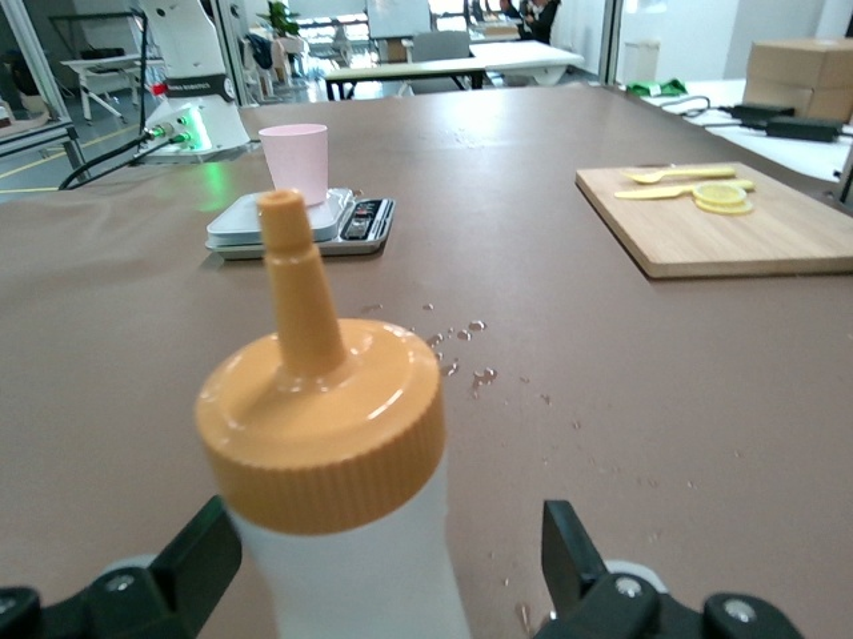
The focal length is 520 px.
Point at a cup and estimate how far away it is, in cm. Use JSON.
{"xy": [295, 147], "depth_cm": 56.1}
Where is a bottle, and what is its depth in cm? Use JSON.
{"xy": [321, 418], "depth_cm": 9.3}
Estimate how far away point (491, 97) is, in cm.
151.8
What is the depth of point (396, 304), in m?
0.469
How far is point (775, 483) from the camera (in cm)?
27.4
